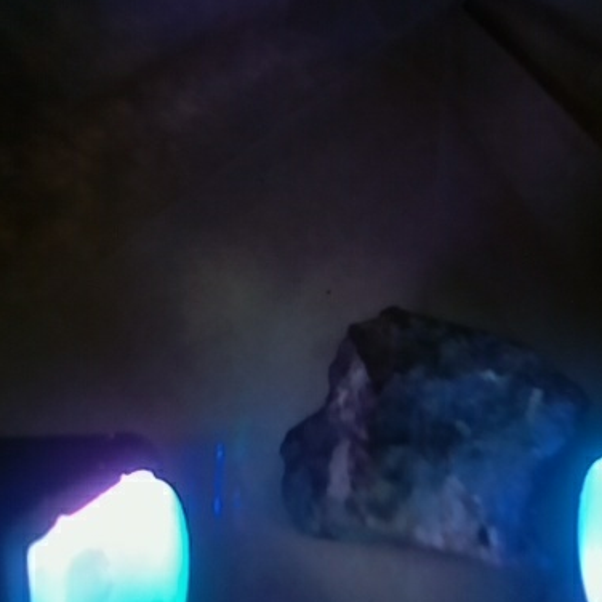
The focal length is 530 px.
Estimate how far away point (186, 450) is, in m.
0.082
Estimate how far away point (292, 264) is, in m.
0.090
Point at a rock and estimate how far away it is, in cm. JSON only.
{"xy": [436, 428], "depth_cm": 6.0}
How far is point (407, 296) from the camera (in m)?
0.090
